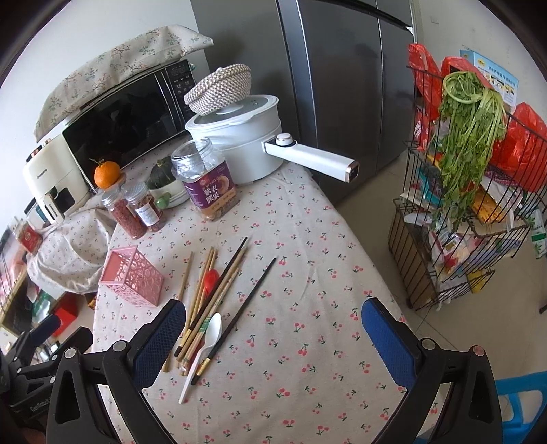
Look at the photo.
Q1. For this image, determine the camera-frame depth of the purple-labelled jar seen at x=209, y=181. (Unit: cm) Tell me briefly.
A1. Roughly 38.6 cm from the viewpoint.

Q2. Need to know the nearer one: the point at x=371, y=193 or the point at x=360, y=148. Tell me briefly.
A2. The point at x=360, y=148, I think.

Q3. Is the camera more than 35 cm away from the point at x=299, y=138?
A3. Yes

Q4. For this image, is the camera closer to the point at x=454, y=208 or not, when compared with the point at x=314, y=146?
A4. Yes

